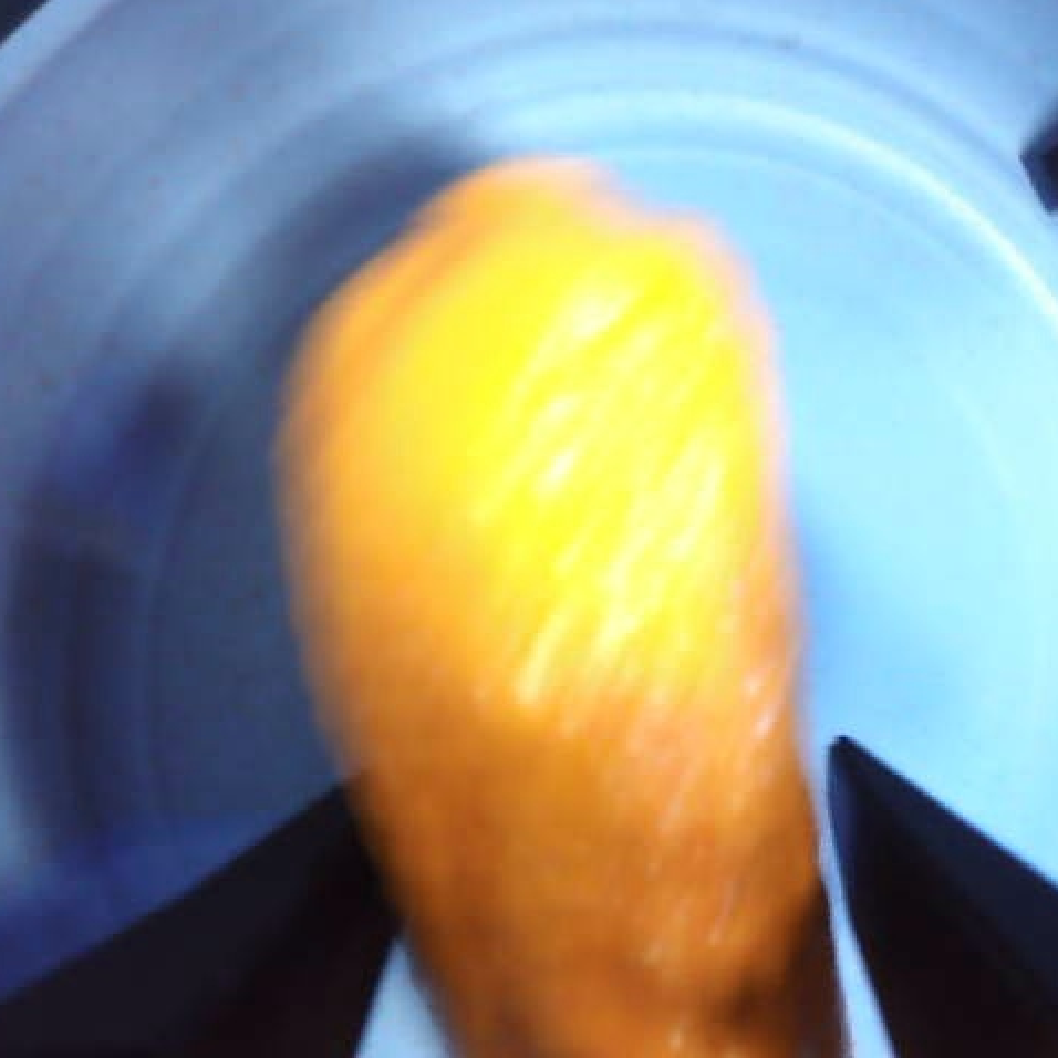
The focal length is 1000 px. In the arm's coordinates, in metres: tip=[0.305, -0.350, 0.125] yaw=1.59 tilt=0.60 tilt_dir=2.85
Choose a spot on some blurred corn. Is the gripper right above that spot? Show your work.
Blurred corn: pixel (567, 636)
Spot straight below the gripper: (633, 769)
Gap right in the picture ≈ -0.013 m
Gap up in the picture ≈ 0.013 m
Picture right, in the arm's axes = (cos(yaw), sin(yaw)) = (cos(1.59), sin(1.59)) = (-0.019, 1.000)
Picture up, in the arm's axes = (-sin(yaw), cos(yaw)) = (-1.000, -0.019)
Move = gap right × picture right + gap up × picture up = -0.013 × (-0.019, 1.000) + 0.013 × (-1.000, -0.019) = (-0.013, -0.013) m
Goal = tip + move = (0.305, -0.350) + (-0.013, -0.013) = (0.292, -0.363) m
Distance to move = √((-0.013)² + (-0.013)²) = 0.018 m
Lined up (within 0.02 m)? 0.018 < 0.02, so yes
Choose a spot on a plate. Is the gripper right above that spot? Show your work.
Plate: pixel (1054, 550)
Spot straight below the gripper: (633, 769)
Gap right in the picture ≈ 0.075 m
Gap up in the picture ≈ 0.034 m
Picture right, in the arm's axes = (cos(yaw), sin(yaw)) = (cos(1.59), sin(1.59)) = (-0.019, 1.000)
Picture up, in the arm's axes = (-sin(yaw), cos(yaw)) = (-1.000, -0.019)
Move = gap right × picture right + gap up × picture up = 0.075 × (-0.019, 1.000) + 0.034 × (-1.000, -0.019) = (-0.035, 0.074) m
Goal = tip + move = (0.305, -0.350) + (-0.035, 0.074) = (0.270, -0.276) m
Distance to move = √((-0.035)² + 0.074²) = 0.082 m
Lined up (within 0.02 m)? 0.082 ≥ 0.02, so no
